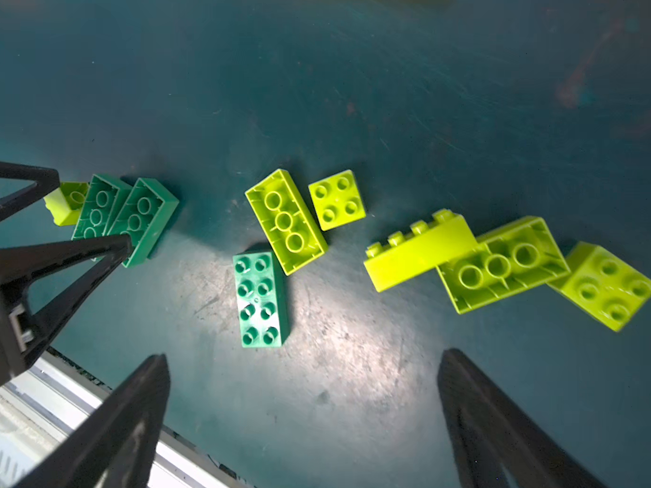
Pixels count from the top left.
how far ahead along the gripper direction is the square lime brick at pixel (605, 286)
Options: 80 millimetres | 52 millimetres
80 millimetres
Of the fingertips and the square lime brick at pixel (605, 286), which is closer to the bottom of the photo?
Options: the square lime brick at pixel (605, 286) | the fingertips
the fingertips
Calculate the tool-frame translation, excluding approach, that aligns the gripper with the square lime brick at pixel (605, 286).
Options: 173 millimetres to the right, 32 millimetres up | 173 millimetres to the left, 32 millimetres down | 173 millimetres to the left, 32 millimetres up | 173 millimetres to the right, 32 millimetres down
173 millimetres to the right, 32 millimetres down
